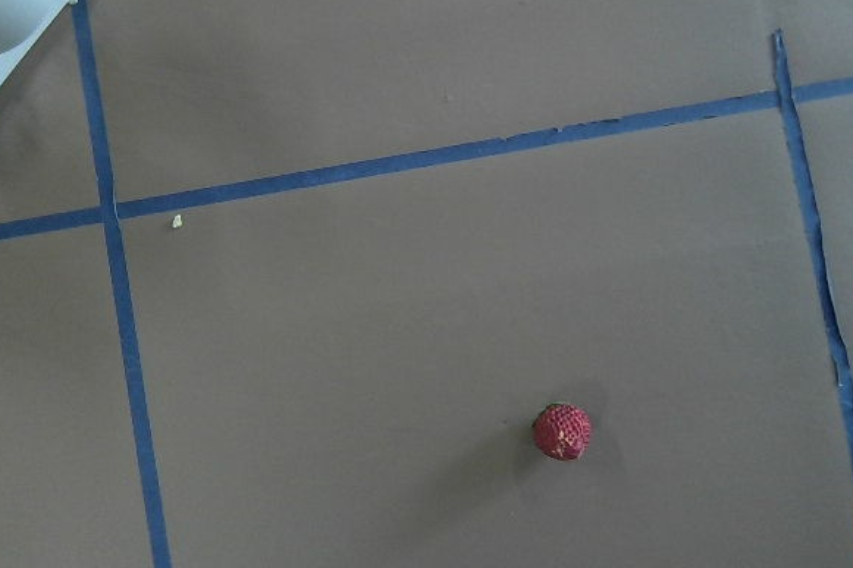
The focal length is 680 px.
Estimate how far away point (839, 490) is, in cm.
38.5
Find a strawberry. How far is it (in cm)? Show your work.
Position in the image: (563, 427)
Endpoints: (533, 432), (590, 432)
Span in pixels = 590 - 533 = 57 px
Actual span ≈ 3.0 cm
Depth = focal length * actual span / span in pixels = 680 * 3.0 / 57 = 35.8 cm
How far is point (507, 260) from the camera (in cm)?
39.3
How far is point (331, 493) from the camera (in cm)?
39.0
